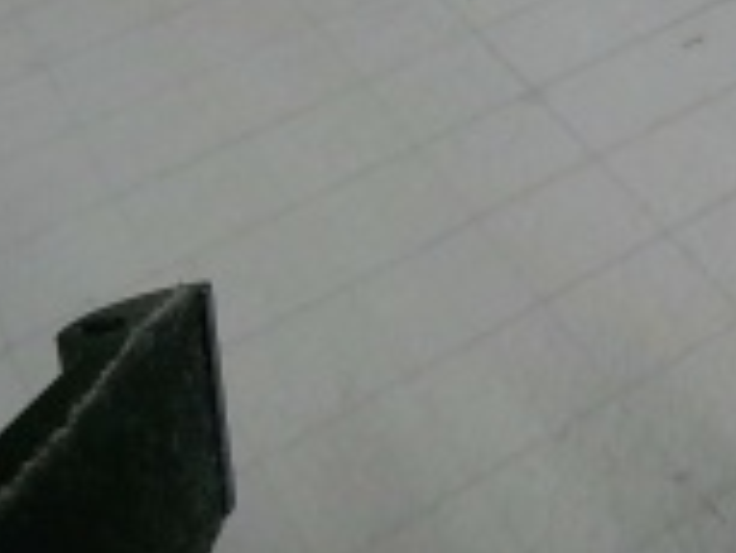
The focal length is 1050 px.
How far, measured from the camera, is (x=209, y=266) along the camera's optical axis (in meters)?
0.17

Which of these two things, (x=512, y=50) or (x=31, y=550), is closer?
(x=31, y=550)

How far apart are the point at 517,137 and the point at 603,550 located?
76 mm

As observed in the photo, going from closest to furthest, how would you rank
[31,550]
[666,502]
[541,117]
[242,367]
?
[31,550] → [666,502] → [242,367] → [541,117]

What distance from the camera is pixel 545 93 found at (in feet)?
0.60

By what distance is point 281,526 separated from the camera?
5.62 inches

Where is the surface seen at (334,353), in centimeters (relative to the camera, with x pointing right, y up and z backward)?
(-0.4, -1.1, -15.8)

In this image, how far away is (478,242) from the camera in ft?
0.55

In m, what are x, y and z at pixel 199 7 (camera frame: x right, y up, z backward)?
(-0.032, 0.052, -0.212)

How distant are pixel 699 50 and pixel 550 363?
0.07m

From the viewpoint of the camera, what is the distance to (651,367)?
147 mm

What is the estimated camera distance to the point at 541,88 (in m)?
0.18

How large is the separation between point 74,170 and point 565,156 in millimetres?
84

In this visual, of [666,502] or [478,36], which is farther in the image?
[478,36]

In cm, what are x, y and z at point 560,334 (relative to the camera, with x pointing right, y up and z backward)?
(2.9, -0.9, -15.3)

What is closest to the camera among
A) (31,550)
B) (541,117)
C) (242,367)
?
(31,550)

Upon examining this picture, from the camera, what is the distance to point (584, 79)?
0.606 feet

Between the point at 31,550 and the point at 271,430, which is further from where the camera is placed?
the point at 271,430

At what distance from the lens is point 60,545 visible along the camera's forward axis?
0.07m

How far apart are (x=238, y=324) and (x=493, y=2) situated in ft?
0.27

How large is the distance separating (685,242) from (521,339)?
31 millimetres

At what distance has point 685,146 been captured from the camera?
171mm

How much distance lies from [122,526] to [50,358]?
0.09 metres
